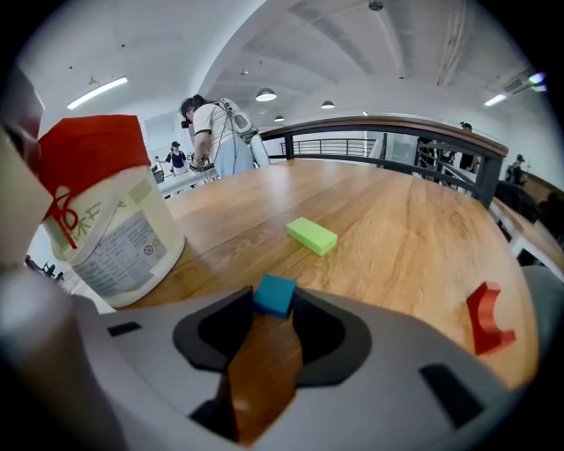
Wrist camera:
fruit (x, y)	Fruit not found.
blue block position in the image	x=276, y=296
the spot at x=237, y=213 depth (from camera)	25.5 centimetres.
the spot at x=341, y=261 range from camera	13.0 centimetres.
